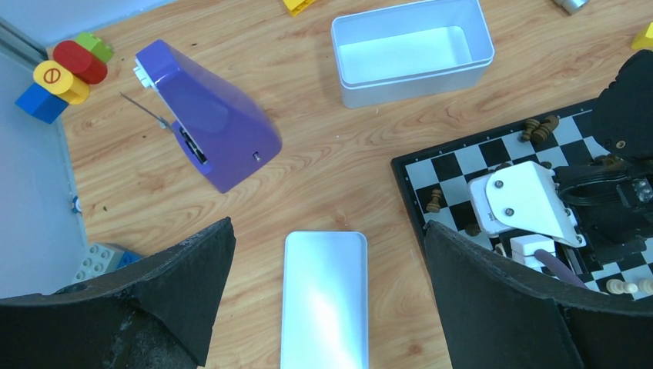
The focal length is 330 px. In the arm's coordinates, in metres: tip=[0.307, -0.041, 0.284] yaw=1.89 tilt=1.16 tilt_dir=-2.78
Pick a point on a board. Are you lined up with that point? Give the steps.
Board: pixel (447, 164)
Where the gripper would land if it went straight down: (349, 259)
Offset right in the image ≈ 0.123 m
Offset up in the image ≈ 0.115 m
Image right, in the arm's axes = (cos(yaw), sin(yaw)) = (cos(1.89), sin(1.89)) = (-0.314, 0.949)
Image up, in the arm's axes = (-sin(yaw), cos(yaw)) = (-0.949, -0.314)
Move = offset right × image right + offset up × image up = 0.123 × (-0.314, 0.949) + 0.115 × (-0.949, -0.314) = (-0.148, 0.081) m
Goal = tip + move = (0.307, -0.041) + (-0.148, 0.081) = (0.159, 0.040) m
Distance to move = √((-0.148)² + 0.081²) = 0.169 m
Lined up (within 0.02 m)? 0.169 ≥ 0.02, so no
